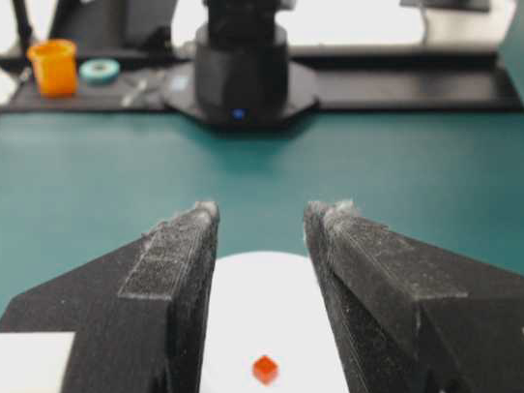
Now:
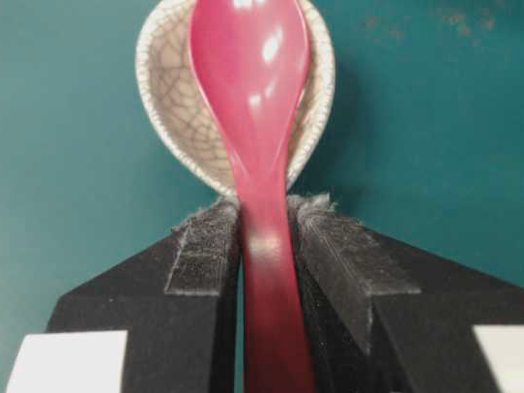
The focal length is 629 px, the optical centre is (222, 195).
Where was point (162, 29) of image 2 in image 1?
out of view
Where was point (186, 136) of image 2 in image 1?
out of view
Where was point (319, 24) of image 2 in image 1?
out of view
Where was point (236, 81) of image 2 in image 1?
out of view
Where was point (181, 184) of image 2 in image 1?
out of view
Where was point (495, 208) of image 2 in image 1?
out of view
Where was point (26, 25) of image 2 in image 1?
out of view
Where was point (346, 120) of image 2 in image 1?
out of view
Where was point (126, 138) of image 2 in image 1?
out of view
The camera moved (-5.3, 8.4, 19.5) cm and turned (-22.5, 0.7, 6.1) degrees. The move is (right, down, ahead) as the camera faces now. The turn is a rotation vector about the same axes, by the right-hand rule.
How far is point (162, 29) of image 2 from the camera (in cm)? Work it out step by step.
Same point in image 1: out of view, so can't triangulate
Depth: about 21.0 cm
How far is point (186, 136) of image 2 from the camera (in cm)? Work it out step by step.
Same point in image 1: out of view, so can't triangulate
Depth: about 19.9 cm
